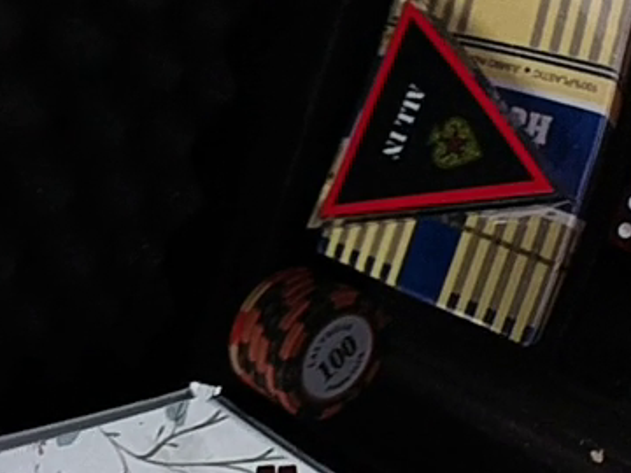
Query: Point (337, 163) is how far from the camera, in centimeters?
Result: 15.4
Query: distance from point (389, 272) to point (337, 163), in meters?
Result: 0.031
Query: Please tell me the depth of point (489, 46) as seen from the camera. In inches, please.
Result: 5.5
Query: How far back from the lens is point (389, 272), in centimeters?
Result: 15.3
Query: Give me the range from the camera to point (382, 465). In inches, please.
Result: 6.3
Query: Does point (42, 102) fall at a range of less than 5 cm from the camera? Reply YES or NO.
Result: NO
